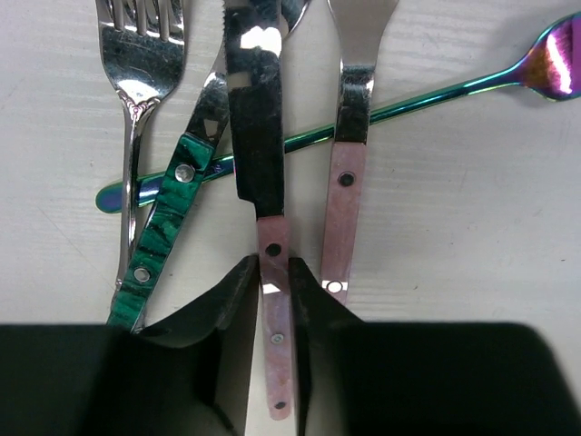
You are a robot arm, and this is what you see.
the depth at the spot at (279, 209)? Depth: 0.13 metres.
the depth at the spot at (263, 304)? Depth: 0.15 metres.
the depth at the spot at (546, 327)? Depth: 0.17 metres.
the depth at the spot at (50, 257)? Depth: 0.15 metres.
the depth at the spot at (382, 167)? Depth: 0.13 metres.
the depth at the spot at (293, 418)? Depth: 0.19 metres.
